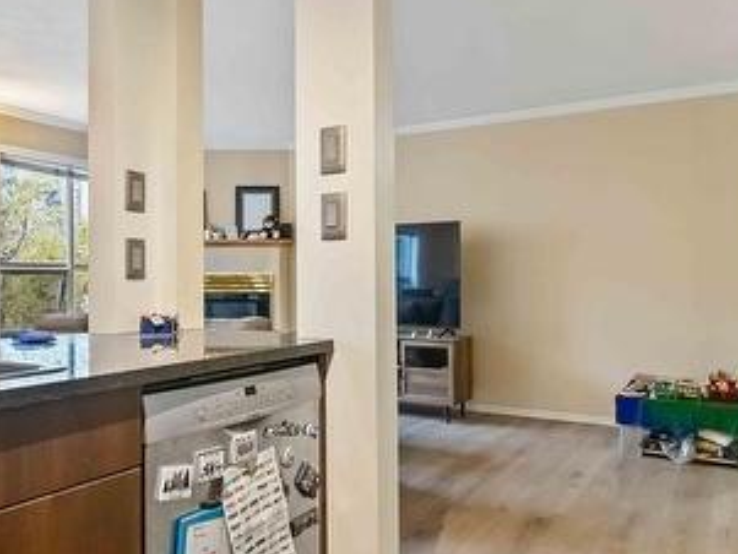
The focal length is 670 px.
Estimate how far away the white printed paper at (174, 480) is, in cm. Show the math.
Edges: (155, 482), (193, 482)
True size ~ 7.4 cm
Size in the image = 193 - 155 = 38 px
Distance = focal length * true size / size in the image = 670 * 7.4 / 38 = 130.5 cm
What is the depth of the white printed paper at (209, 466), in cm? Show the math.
Edges: (210, 447), (209, 481)
True size ~ 7.2 cm
Size in the image = sqrt((210 - 209)**2 + (481 - 447)**2) = 34 px
Distance = focal length * true size / size in the image = 670 * 7.2 / 34 = 141.9 cm
